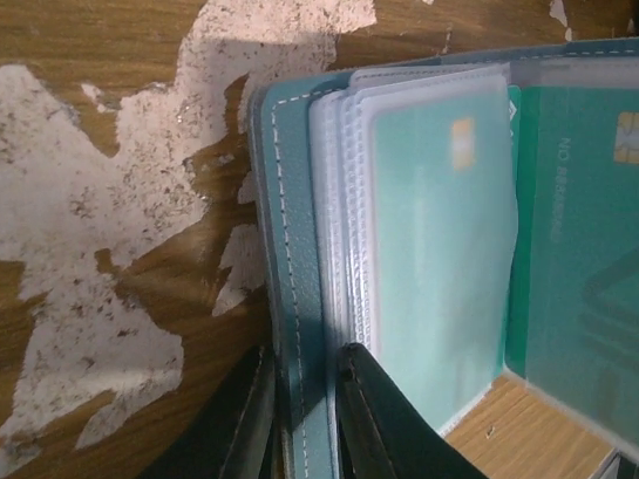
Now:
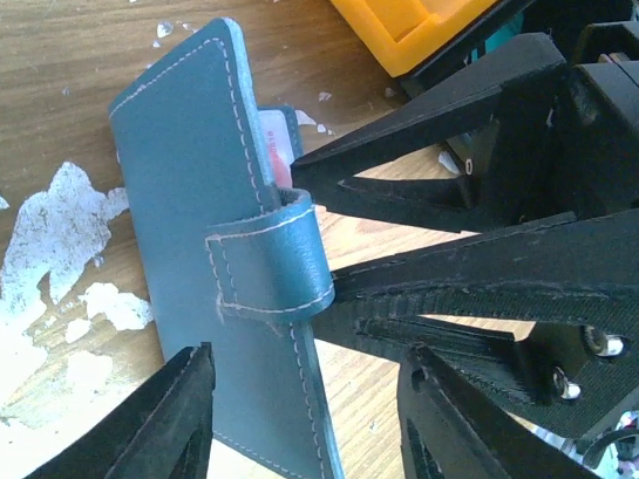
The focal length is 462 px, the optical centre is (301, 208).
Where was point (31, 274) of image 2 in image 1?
[222, 67]
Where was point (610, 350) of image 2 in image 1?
out of view
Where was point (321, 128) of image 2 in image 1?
[568, 32]
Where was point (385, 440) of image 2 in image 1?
[492, 451]
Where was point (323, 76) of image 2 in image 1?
out of view
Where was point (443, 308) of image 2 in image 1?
moved
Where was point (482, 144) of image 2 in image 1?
moved
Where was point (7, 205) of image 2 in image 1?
out of view
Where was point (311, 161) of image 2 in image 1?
moved
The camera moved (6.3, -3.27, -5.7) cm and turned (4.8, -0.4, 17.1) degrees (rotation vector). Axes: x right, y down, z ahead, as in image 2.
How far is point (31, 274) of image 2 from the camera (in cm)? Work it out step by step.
Same point in image 1: (222, 67)
Lens distortion: small
With the camera's turn undone = (222, 67) rotated by (-4.8, 0.4, -17.1) degrees = (195, 136)
Shift in x = 195 − 31 = 164 px
Pixels from centre = 195 − 301 = -106 px
Depth = (focal length × move right − pixels from centre × move ahead) ÷ shift = (462 × 6.3 − (-106) × (-5.7)) ÷ 164 = (2910.6 − 604.2) ÷ 164 = 2306.4 ÷ 164 = 14.1 cm
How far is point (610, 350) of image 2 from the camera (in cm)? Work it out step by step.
Same point in image 1: out of view, so can't triangulate
Depth ≈ 8.6 cm
